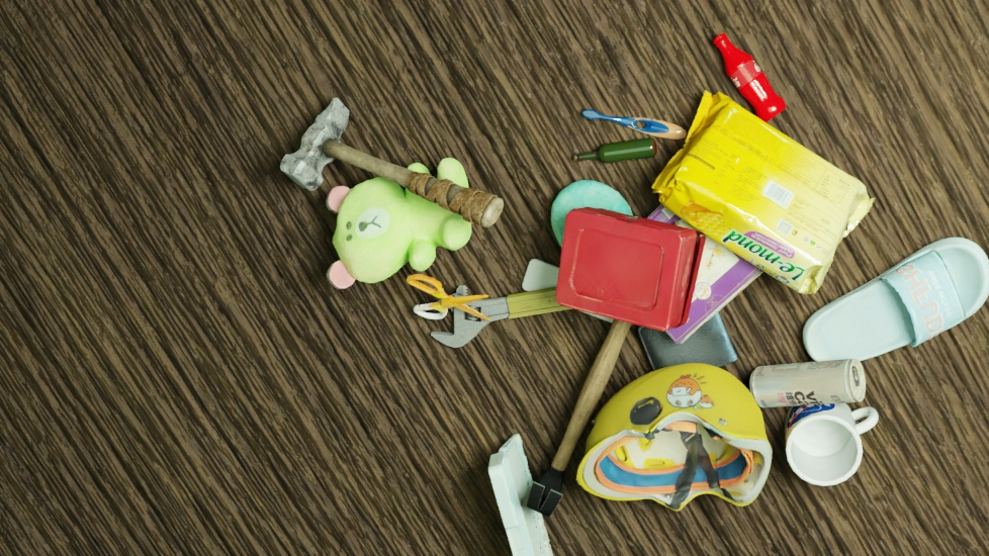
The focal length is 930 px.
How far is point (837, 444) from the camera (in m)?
1.125
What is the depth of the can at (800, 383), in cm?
116.1
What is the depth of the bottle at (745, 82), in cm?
113.2
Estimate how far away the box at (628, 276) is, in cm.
112.2
